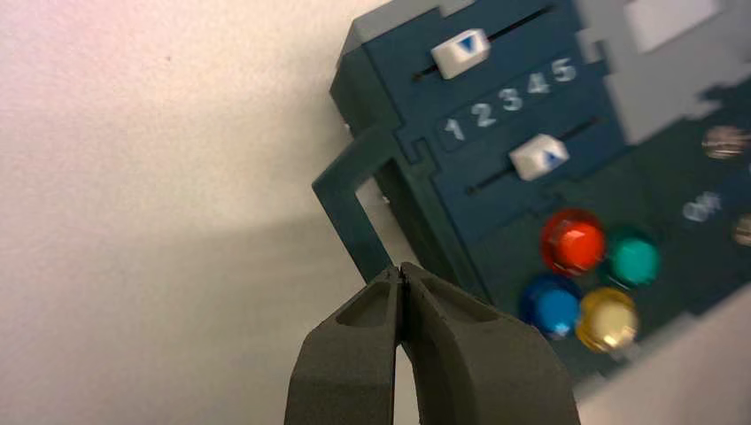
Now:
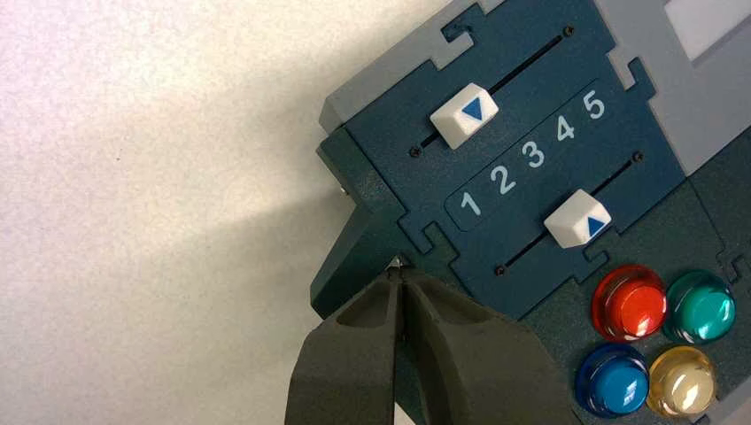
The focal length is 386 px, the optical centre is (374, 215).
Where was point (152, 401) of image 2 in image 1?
[279, 195]
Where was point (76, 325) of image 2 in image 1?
[238, 106]
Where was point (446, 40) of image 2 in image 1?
out of view
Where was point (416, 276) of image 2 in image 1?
on the gripper
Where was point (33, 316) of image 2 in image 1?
[207, 88]
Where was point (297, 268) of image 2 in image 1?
hidden
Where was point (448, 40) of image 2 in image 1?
out of view
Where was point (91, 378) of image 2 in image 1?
[236, 158]
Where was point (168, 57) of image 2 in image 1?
out of view
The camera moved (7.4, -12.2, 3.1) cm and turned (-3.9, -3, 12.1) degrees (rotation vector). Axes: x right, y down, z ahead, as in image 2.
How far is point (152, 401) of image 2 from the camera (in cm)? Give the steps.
Match in image 1: (279, 195)
Lens distortion: small
With the camera's turn undone = (279, 195) rotated by (3.9, 3, -12.1) degrees = (295, 187)
Parallax in y = 187 - 401 = -214 px
Pixels from centre = 187 - 215 = -28 px
Depth = (focal length * move down - pixels from centre * move ahead) / parallax = (386 * (-12.2) - (-28) * 3.1) / (-214) = (-4709.2 - (-86.8)) / (-214) = -4622.4 / (-214) = 21.6 cm
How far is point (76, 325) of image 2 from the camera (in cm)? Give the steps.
Match in image 1: (238, 106)
Lens distortion: small
With the camera's turn undone = (238, 106) rotated by (3.9, 3, -12.1) degrees = (235, 109)
Parallax in y = 109 - 325 = -216 px
Pixels from centre = 109 - 215 = -106 px
Depth = (focal length * move down - pixels from centre * move ahead) / parallax = (386 * (-12.2) - (-106) * 3.1) / (-216) = (-4709.2 - (-328.6)) / (-216) = -4380.6 / (-216) = 20.3 cm
